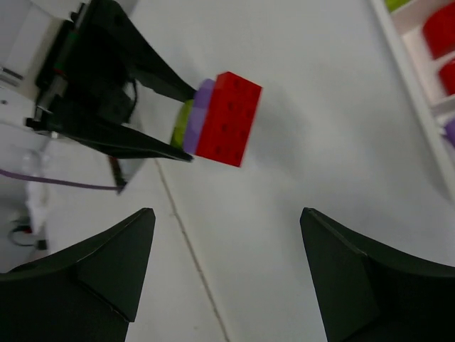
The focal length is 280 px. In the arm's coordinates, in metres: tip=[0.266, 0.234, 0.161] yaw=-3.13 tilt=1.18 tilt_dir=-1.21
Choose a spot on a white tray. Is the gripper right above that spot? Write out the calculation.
White tray: at (402, 25)
Where the gripper would land: (340, 221)
Error right in the picture ≈ 0.078 m
Error up in the picture ≈ 0.167 m
Picture right, in the arm's axes = (cos(yaw), sin(yaw)) = (cos(-3.13), sin(-3.13)) = (-1.000, -0.012)
Picture up, in the arm's axes = (-sin(yaw), cos(yaw)) = (0.012, -1.000)
Move = error right × picture right + error up × picture up = 0.078 × (-1.000, -0.012) + 0.167 × (0.012, -1.000) = (-0.076, -0.168) m
New position = tip + move = (0.266, 0.234) + (-0.076, -0.168) = (0.190, 0.066) m
Distance to move = √((-0.076)² + (-0.168)²) = 0.184 m
Lined up (within 0.02 m)? 0.184 ≥ 0.02, so no
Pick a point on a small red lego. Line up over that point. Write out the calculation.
Small red lego: at (234, 100)
Where the gripper would land: (340, 221)
Error right in the picture ≈ -0.019 m
Error up in the picture ≈ 0.083 m
Picture right, in the arm's axes = (cos(yaw), sin(yaw)) = (cos(-3.13), sin(-3.13)) = (-1.000, -0.012)
Picture up, in the arm's axes = (-sin(yaw), cos(yaw)) = (0.012, -1.000)
Move = error right × picture right + error up × picture up = -0.019 × (-1.000, -0.012) + 0.083 × (0.012, -1.000) = (0.020, -0.083) m
New position = tip + move = (0.266, 0.234) + (0.020, -0.083) = (0.286, 0.151) m
Distance to move = √(0.020² + (-0.083)²) = 0.085 m
Lined up already (within 0.02 m)? 0.085 ≥ 0.02, so no
